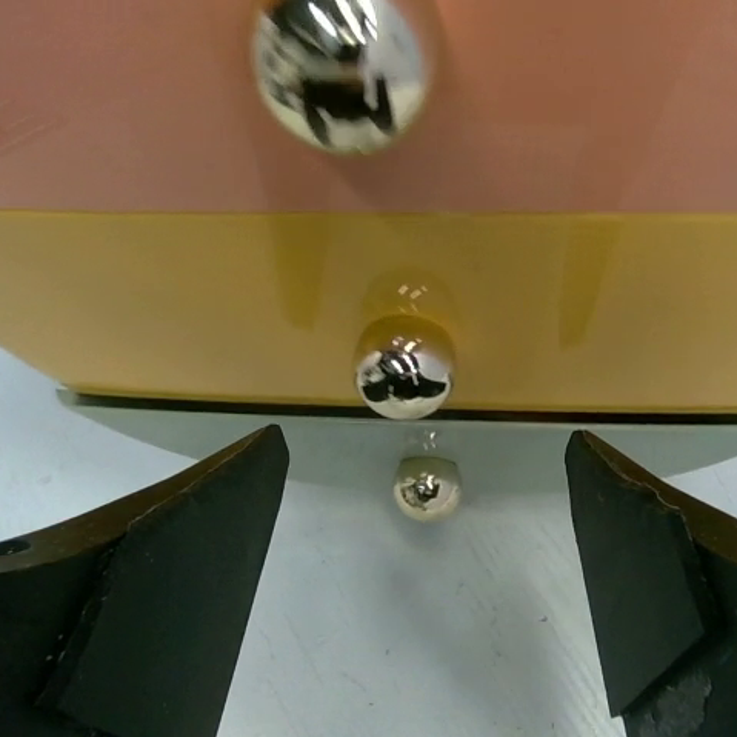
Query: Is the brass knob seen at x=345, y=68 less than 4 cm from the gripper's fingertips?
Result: no
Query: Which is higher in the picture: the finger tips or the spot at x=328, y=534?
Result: the finger tips
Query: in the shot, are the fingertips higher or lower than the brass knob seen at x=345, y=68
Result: lower
